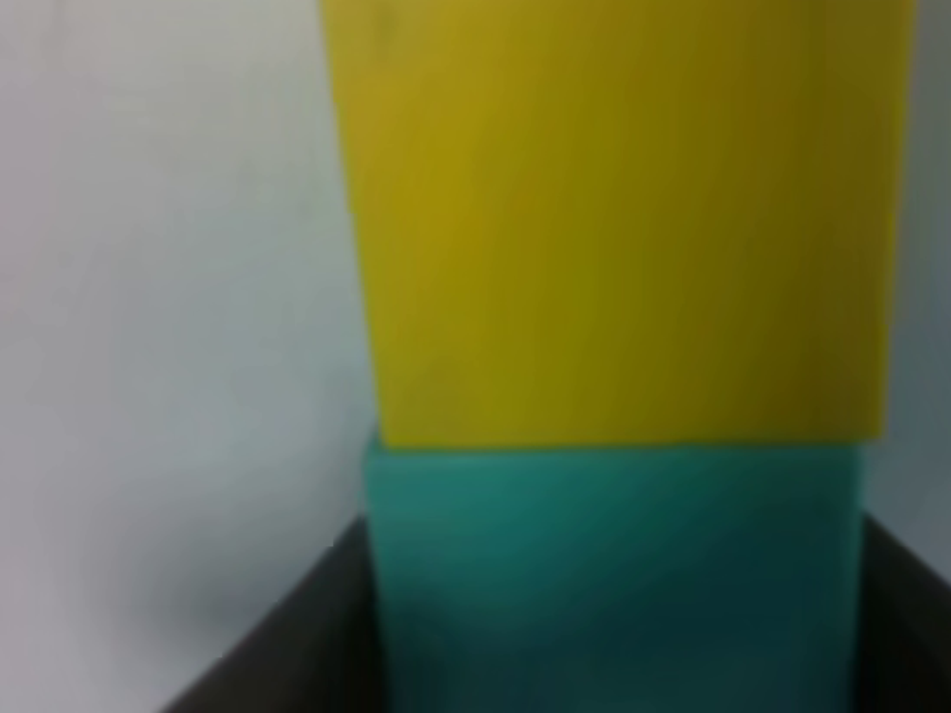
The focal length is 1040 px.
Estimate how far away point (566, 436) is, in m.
0.090
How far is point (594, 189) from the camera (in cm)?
8.1
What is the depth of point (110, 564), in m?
0.138
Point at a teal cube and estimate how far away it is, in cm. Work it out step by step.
Position in the image: (616, 576)
Edge pixels: (375, 578), (858, 578)
Size in pixels = 858 - 375 = 483 px
True size ≈ 4.3 cm
Depth = focal length * true size / size in pixels = 1040 * 4.3 / 483 = 9.3 cm
